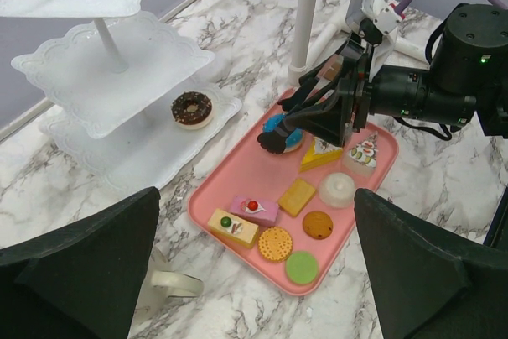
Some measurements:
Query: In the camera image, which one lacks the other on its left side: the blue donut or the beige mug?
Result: The beige mug
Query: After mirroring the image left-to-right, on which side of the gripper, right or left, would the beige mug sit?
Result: Right
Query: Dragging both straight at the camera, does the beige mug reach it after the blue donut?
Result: No
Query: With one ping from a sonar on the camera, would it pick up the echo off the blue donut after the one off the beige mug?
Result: Yes
